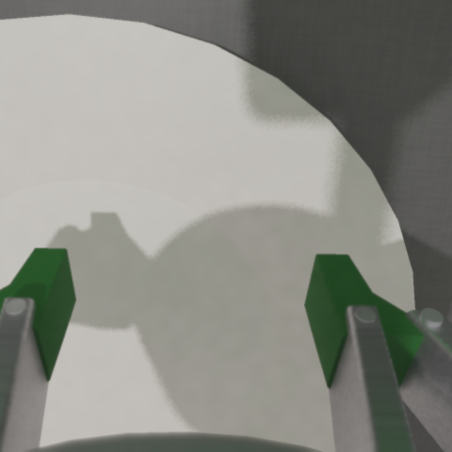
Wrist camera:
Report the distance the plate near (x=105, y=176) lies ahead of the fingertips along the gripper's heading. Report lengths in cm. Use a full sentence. For the fingertips to be even with the plate near (x=105, y=176), the arm must advance 4.3 cm.
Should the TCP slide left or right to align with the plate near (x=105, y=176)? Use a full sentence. The plate near (x=105, y=176) lies to the gripper's left.
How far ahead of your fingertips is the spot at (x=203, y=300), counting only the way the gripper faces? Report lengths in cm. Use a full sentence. The axial distance from the jaws to the spot at (x=203, y=300) is 3.3 cm.
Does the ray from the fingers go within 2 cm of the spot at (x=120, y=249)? No
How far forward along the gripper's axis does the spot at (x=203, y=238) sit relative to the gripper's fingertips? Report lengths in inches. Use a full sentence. The axial distance from the jaws to the spot at (x=203, y=238) is 1.5 in.
